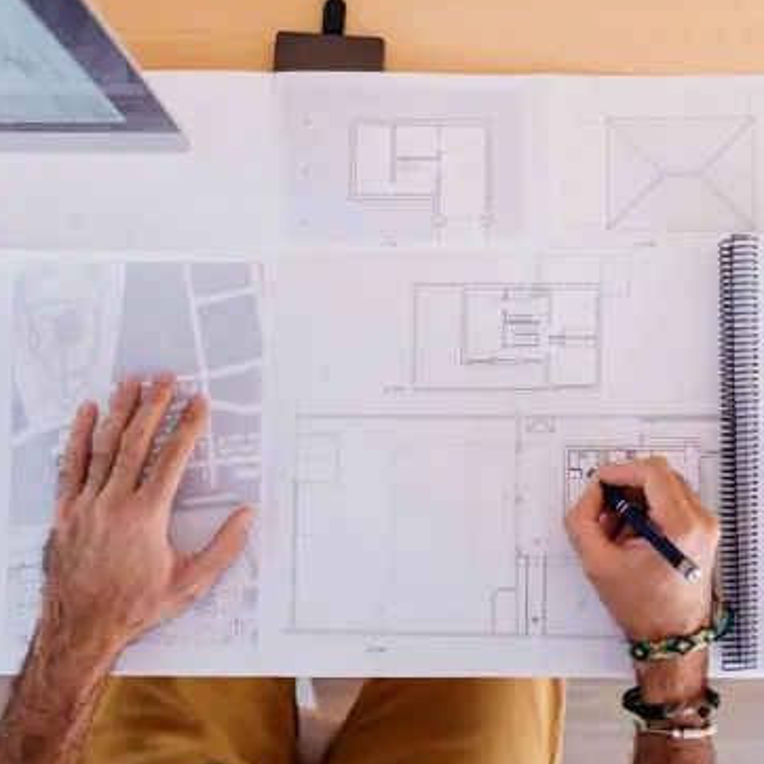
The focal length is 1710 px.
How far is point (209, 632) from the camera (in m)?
1.174
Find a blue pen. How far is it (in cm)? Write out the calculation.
Position in the image: (646, 530)
Endpoints: (587, 471), (699, 579)
Span in pixels = sqrt((699 - 587)^2 + (579 - 471)^2) = 156 px
True span ≈ 10.3 cm
Depth = focal length * true span / span in pixels = 1710 * 10.3 / 156 = 112.9 cm
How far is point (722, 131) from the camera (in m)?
1.172
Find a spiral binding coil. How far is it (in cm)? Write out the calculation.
Position in the image: (741, 446)
Endpoints: (737, 235), (741, 665)
Span in pixels = sqrt((741 - 737)^2 + (665 - 235)^2) = 430 px
True span ≈ 29.3 cm
Depth = focal length * true span / span in pixels = 1710 * 29.3 / 430 = 116.5 cm
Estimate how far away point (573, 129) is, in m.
1.175
